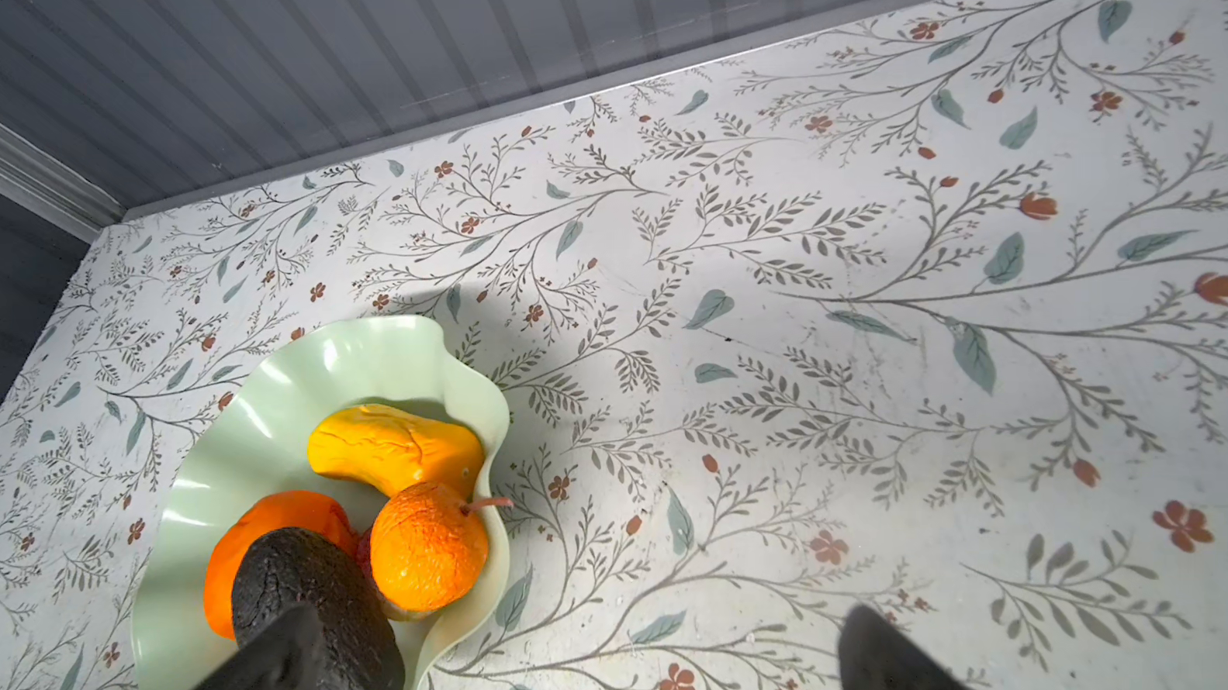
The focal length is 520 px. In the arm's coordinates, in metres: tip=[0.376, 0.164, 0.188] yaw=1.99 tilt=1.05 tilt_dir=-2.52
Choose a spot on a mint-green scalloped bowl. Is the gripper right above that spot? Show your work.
Mint-green scalloped bowl: at (372, 357)
Going straight down, the gripper lands at: (709, 662)
Error right in the image ~ -0.179 m
Error up in the image ~ 0.156 m
Image right, in the arm's axes = (cos(yaw), sin(yaw)) = (cos(1.99), sin(1.99)) = (-0.407, 0.913)
Image up, in the arm's axes = (-sin(yaw), cos(yaw)) = (-0.913, -0.407)
Move = error right * image right + error up * image up = -0.179 * (-0.407, 0.913) + 0.156 * (-0.913, -0.407) = (-0.070, -0.227) m
Target = tip + move = (0.376, 0.164) + (-0.070, -0.227) = (0.306, -0.063) m
Length of the move = sqrt((-0.070)**2 + (-0.227)**2) = 0.238 m
Lined up (within 0.02 m)? 0.238 >= 0.02, so no
